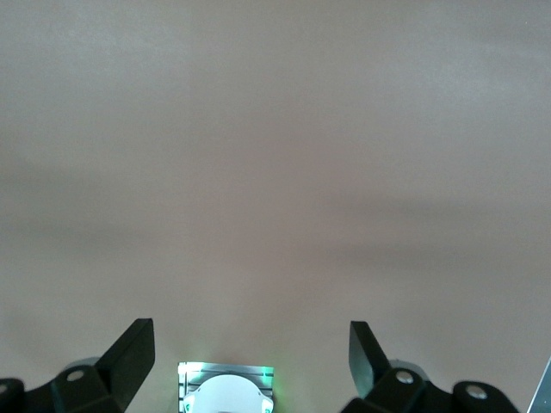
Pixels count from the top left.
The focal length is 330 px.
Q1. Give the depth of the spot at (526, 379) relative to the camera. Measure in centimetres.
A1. It's about 70 cm away.

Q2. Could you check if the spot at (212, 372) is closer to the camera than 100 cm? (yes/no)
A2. Yes.

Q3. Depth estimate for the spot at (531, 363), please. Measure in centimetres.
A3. Its depth is about 69 cm.

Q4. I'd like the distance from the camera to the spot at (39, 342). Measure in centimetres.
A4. About 65 cm.

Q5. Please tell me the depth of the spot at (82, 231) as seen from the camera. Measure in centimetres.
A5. Estimated at 59 cm.

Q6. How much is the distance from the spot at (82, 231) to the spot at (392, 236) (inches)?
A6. Best guess: 22 in.

